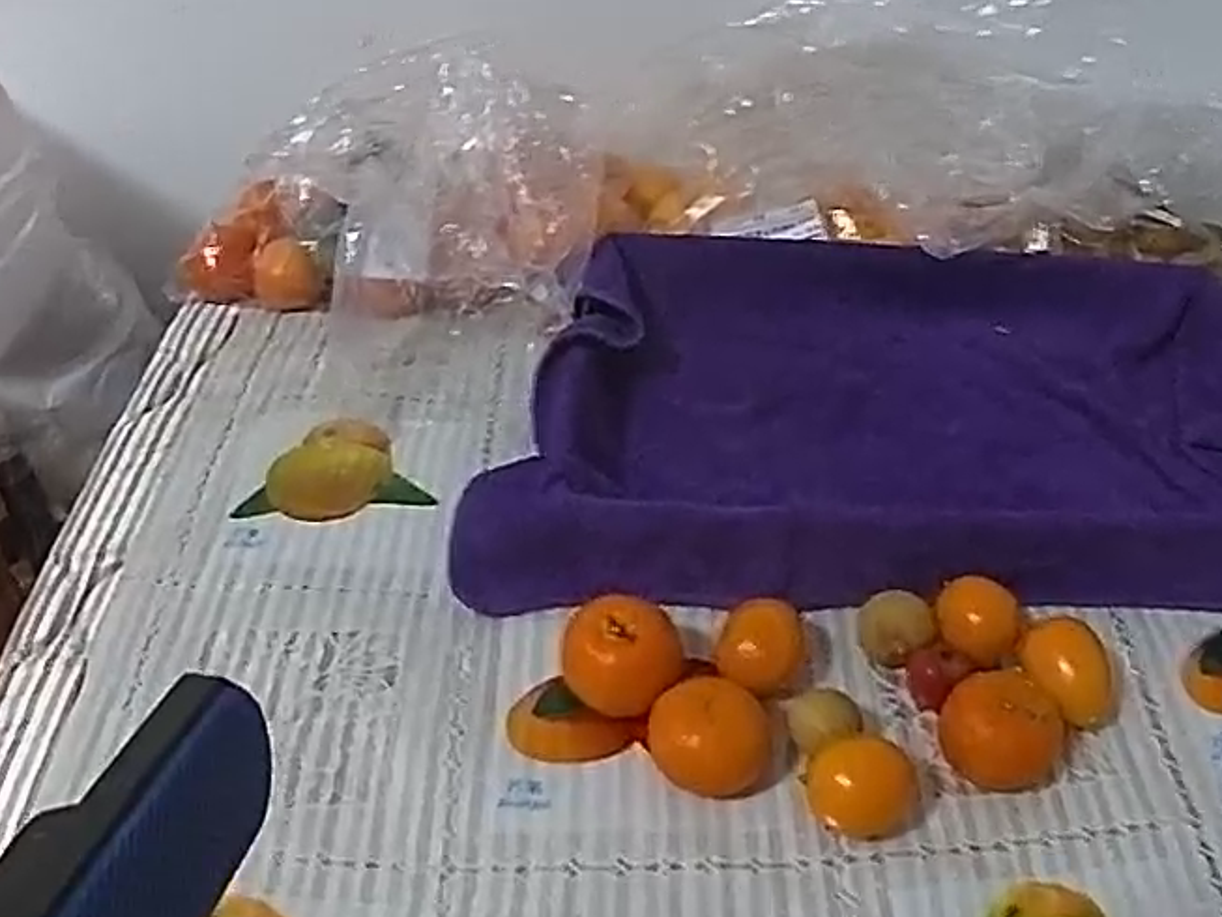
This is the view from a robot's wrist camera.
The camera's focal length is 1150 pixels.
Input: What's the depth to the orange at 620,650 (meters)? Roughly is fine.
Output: around 0.37 metres
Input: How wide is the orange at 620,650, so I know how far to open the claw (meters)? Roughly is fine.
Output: around 0.04 metres
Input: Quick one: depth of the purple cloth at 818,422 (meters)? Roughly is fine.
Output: around 0.51 metres
